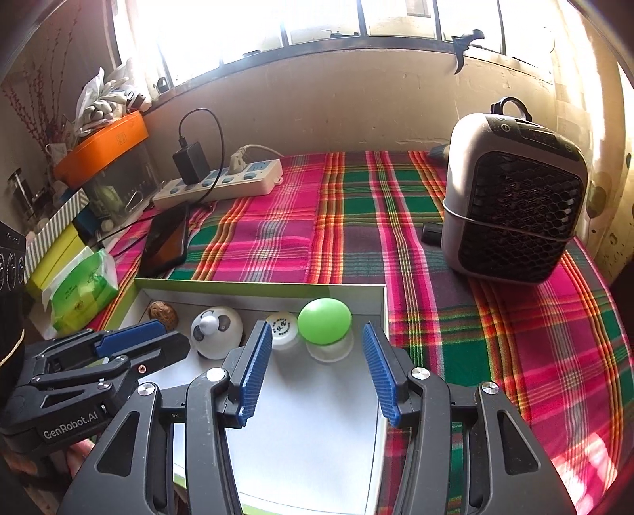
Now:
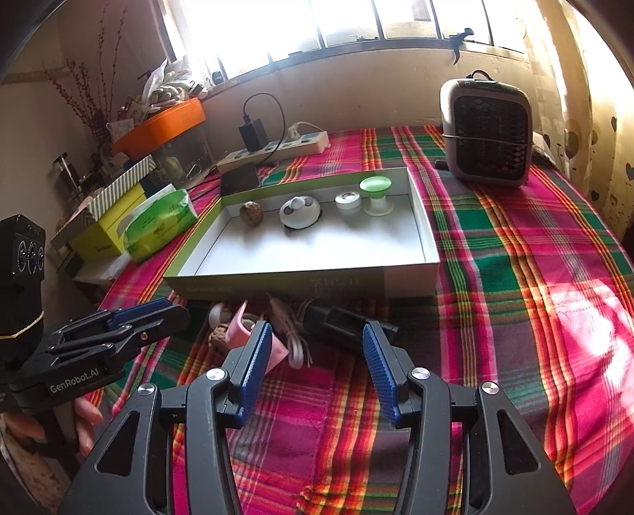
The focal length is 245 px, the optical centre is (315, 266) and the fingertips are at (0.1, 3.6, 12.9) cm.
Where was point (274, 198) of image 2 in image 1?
[191, 295]
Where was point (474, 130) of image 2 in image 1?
[497, 209]
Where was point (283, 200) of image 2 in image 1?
[199, 304]
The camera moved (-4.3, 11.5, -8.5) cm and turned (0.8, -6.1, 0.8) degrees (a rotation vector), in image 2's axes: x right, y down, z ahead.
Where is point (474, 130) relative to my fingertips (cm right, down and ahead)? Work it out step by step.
Same point in image 1: (497, 209)
Lens distortion: too large to triangulate
Depth ≈ 19.7 cm
Right of the camera ≈ 17.8 cm
Down from the camera ≈ -15.1 cm
From the fingertips = (right, down, depth) - fingertips = (17.8, -15.1, 19.7) - (0.1, 3.6, 12.9) = (17.7, -18.7, 6.8) cm
Between the fingers? no
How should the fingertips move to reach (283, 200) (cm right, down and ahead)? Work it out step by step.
Same point in image 1: (199, 304)
Lens distortion: small
Corrected for the turn = (199, 304) rotated by (-0.8, 6.1, -0.8) degrees = (230, 307)
Disparity in y = 307 - 200 = 107 px
Pixels from centre = 307 - 266 = 41 px
Depth = (focal length · move down - pixels from centre · move ahead) / disparity = (245 · 11.5 - 41 · (-8.5)) / 107 = (2817.5 - (-348.5)) / 107 = 3166 / 107 = 29.6 cm
Right of the camera ≈ -4.0 cm
Down from the camera ≈ -8.2 cm
From the fingertips = (right, down, depth) - fingertips = (-4.0, -8.2, 29.6) - (0.1, 3.6, 12.9) = (-4.1, -11.8, 16.7) cm
Between the fingers? no
